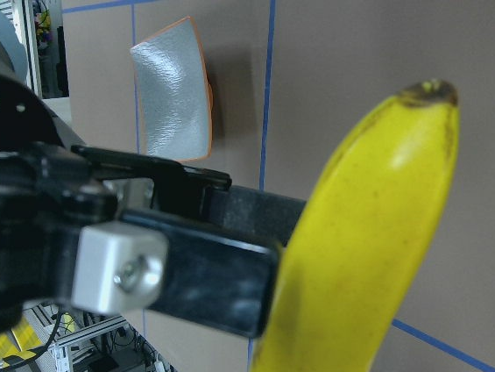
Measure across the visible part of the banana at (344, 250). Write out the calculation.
Actual span ≈ 3.3 cm
Edge pixels: (295, 230), (412, 278)
Span in pixels = sqrt((412 - 295)^2 + (278 - 230)^2) = 126 px
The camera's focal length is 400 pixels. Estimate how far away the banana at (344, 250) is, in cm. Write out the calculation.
Distance from the camera = focal length * actual span / span in pixels = 400 * 3.3 / 126 = 10.5 cm
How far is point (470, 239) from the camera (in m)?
0.418
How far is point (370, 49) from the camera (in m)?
0.459
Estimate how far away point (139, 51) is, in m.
0.707
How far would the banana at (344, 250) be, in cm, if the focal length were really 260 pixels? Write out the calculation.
Distance from the camera = focal length * actual span / span in pixels = 260 * 3.3 / 126 = 6.8 cm
